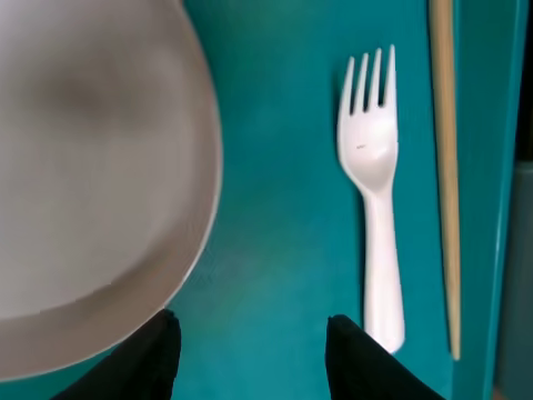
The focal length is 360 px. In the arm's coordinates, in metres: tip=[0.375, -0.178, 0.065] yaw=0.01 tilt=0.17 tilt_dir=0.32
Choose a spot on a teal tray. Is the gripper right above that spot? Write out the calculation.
Teal tray: at (275, 245)
Spot straight below the gripper: (227, 219)
Offset right in the picture ≈ 0.022 m
Offset up in the picture ≈ -0.014 m
Picture right, in the arm's axes = (cos(yaw), sin(yaw)) = (cos(0.01), sin(0.01)) = (1.000, 0.010)
Picture up, in the arm's axes = (-sin(yaw), cos(yaw)) = (-0.010, 1.000)
Move = offset right * picture right + offset up * picture up = 0.022 * (1.000, 0.010) + (-0.014) * (-0.010, 1.000) = (0.022, -0.014) m
New position = tip + move = (0.375, -0.178) + (0.022, -0.014) = (0.397, -0.192) m
Distance to move = sqrt(0.022^2 + (-0.014)^2) = 0.026 m
Lined up (within 0.02 m)? 0.026 >= 0.02, so no
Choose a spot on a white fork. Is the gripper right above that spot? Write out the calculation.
White fork: at (378, 210)
Spot straight below the gripper: (227, 219)
Offset right in the picture ≈ 0.063 m
Offset up in the picture ≈ 0.004 m
Picture right, in the arm's axes = (cos(yaw), sin(yaw)) = (cos(0.01), sin(0.01)) = (1.000, 0.010)
Picture up, in the arm's axes = (-sin(yaw), cos(yaw)) = (-0.010, 1.000)
Move = offset right * picture right + offset up * picture up = 0.063 * (1.000, 0.010) + 0.004 * (-0.010, 1.000) = (0.063, 0.005) m
New position = tip + move = (0.375, -0.178) + (0.063, 0.005) = (0.438, -0.173) m
Distance to move = sqrt(0.063^2 + 0.005^2) = 0.063 m
Lined up (within 0.02 m)? 0.063 >= 0.02, so no
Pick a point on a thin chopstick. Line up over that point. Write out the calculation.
Thin chopstick: at (444, 167)
Spot straight below the gripper: (227, 219)
Offset right in the picture ≈ 0.095 m
Offset up in the picture ≈ 0.021 m
Picture right, in the arm's axes = (cos(yaw), sin(yaw)) = (cos(0.01), sin(0.01)) = (1.000, 0.010)
Picture up, in the arm's axes = (-sin(yaw), cos(yaw)) = (-0.010, 1.000)
Move = offset right * picture right + offset up * picture up = 0.095 * (1.000, 0.010) + 0.021 * (-0.010, 1.000) = (0.095, 0.022) m
New position = tip + move = (0.375, -0.178) + (0.095, 0.022) = (0.470, -0.156) m
Distance to move = sqrt(0.095^2 + 0.022^2) = 0.098 m
Lined up before the move (within 0.02 m)? 0.098 >= 0.02, so no
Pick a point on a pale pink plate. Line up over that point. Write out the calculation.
Pale pink plate: at (42, 167)
Spot straight below the gripper: (227, 219)
Offset right in the picture ≈ -0.069 m
Offset up in the picture ≈ 0.028 m
Picture right, in the arm's axes = (cos(yaw), sin(yaw)) = (cos(0.01), sin(0.01)) = (1.000, 0.010)
Picture up, in the arm's axes = (-sin(yaw), cos(yaw)) = (-0.010, 1.000)
Move = offset right * picture right + offset up * picture up = -0.069 * (1.000, 0.010) + 0.028 * (-0.010, 1.000) = (-0.069, 0.027) m
New position = tip + move = (0.375, -0.178) + (-0.069, 0.027) = (0.306, -0.151) m
Distance to move = sqrt((-0.069)^2 + 0.027^2) = 0.074 m
Lined up before the move (within 0.02 m)? 0.074 >= 0.02, so no
